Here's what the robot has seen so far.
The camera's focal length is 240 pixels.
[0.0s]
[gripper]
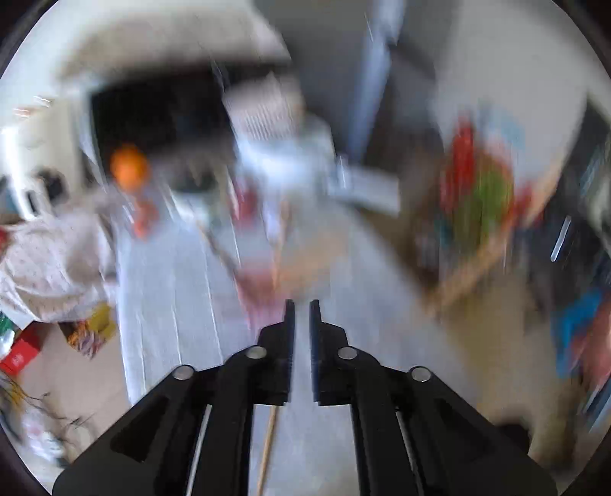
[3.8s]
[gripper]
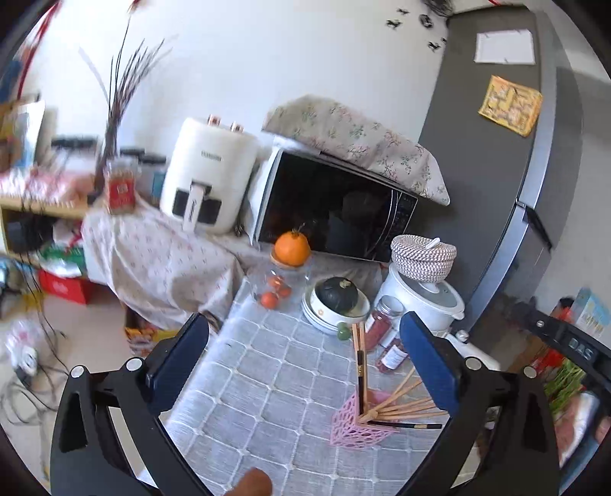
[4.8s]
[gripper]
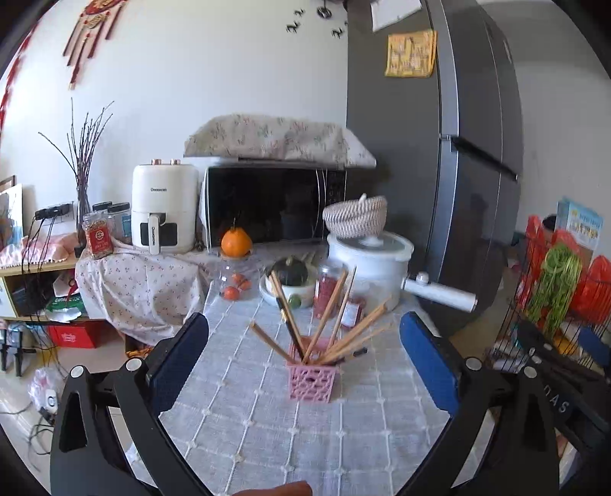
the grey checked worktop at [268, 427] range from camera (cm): 28.6
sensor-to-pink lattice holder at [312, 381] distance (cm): 32.3
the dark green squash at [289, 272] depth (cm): 61.8
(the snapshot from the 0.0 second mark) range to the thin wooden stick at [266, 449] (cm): 24.6
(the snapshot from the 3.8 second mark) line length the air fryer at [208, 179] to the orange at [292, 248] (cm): 27.6
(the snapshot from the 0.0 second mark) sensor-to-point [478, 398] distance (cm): 30.9
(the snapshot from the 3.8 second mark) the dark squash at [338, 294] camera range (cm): 55.4
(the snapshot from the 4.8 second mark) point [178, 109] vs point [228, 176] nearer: point [228, 176]
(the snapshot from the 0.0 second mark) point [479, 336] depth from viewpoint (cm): 75.2
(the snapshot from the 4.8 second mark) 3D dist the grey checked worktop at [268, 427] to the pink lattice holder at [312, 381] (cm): 10.7
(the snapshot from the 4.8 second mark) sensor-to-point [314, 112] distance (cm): 96.5
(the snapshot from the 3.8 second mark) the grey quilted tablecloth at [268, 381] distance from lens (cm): 38.1
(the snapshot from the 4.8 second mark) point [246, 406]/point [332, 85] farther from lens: point [332, 85]
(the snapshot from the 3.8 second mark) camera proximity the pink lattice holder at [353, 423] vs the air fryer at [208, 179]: pink lattice holder
